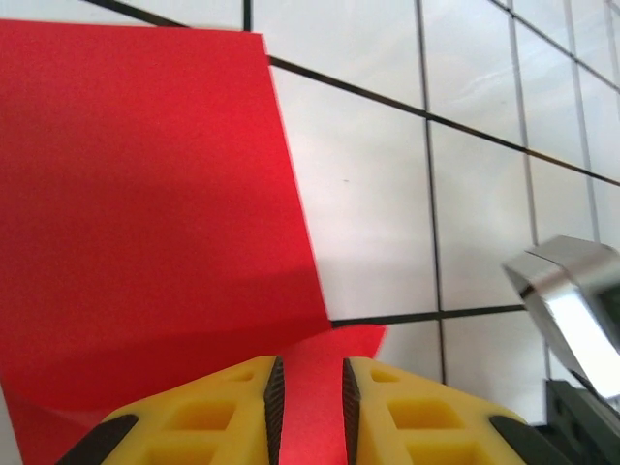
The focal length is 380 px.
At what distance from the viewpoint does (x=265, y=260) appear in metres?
0.133

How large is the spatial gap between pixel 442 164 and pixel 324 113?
0.076 m

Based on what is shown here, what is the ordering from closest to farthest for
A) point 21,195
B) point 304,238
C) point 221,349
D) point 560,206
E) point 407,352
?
point 21,195 → point 221,349 → point 304,238 → point 407,352 → point 560,206

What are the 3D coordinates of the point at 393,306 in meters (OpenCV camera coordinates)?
(0.037, 0.031, 0.165)

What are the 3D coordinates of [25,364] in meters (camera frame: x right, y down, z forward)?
(-0.069, 0.032, 0.093)

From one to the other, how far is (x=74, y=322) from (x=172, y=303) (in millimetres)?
26

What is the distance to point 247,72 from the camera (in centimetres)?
13.8

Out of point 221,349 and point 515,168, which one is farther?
point 515,168

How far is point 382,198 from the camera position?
0.169 m

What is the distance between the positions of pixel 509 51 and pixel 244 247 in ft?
0.781

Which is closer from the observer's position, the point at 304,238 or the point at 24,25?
the point at 24,25

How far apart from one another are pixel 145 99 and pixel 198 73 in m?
0.021

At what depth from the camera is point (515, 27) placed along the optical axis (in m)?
0.266

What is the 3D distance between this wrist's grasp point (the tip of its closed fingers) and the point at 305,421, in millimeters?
48

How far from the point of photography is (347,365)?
8.7 cm

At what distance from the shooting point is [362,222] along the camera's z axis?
0.161m

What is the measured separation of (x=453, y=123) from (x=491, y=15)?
100mm

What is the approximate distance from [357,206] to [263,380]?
9.8cm

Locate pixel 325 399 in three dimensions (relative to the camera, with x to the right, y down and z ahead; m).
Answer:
(0.006, 0.059, 0.137)

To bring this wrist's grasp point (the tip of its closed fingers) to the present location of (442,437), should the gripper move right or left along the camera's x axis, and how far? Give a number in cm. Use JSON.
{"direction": "right", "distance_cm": 1.9}

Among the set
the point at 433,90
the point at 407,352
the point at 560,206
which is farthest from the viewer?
the point at 560,206

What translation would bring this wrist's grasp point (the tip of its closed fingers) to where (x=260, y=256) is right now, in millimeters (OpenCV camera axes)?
(-18, -27, 38)

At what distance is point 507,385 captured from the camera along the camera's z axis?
8.06 inches

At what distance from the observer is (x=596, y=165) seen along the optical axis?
318 millimetres

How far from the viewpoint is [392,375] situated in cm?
7.9

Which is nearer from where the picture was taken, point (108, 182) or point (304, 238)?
point (108, 182)

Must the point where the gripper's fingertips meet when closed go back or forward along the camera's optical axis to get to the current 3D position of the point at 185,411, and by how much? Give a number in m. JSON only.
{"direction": "back", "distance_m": 0.024}
